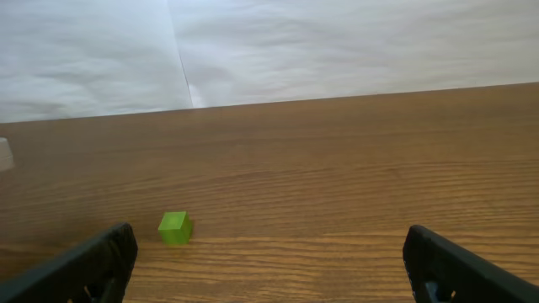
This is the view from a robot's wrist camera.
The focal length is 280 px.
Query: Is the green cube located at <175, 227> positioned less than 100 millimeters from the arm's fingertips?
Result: No
